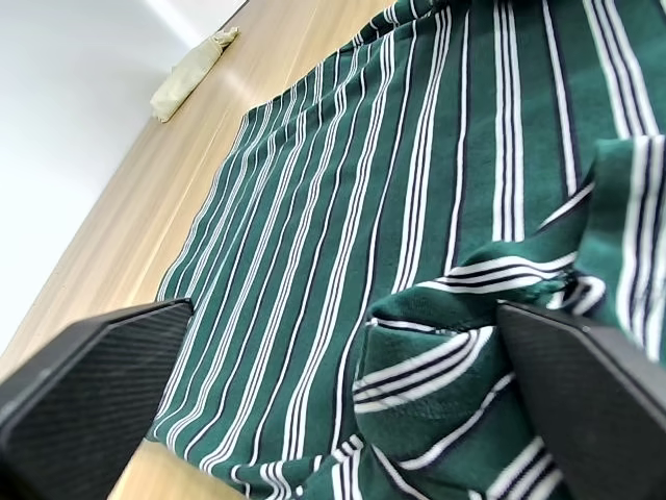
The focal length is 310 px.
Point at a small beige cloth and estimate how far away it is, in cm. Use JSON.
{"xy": [200, 59], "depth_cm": 58.3}
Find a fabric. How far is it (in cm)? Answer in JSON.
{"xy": [465, 160], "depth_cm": 14.2}
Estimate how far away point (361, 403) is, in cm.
10.2
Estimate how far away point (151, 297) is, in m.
0.28
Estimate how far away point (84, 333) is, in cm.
5.9
